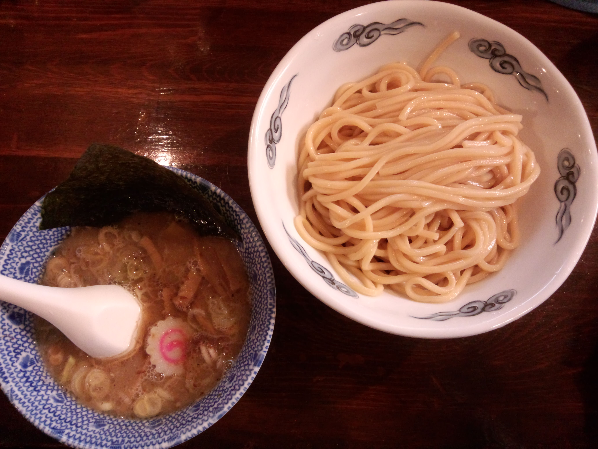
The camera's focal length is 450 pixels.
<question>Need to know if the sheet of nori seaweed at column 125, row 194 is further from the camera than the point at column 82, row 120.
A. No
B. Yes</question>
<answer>A.</answer>
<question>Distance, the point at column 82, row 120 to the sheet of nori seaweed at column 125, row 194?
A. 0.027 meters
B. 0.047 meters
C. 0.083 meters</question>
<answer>C.</answer>
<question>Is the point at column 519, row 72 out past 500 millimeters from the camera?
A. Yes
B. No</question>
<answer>B.</answer>
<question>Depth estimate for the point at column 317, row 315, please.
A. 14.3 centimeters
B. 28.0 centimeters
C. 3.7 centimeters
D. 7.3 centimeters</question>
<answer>B.</answer>
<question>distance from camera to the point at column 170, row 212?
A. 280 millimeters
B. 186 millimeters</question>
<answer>A.</answer>
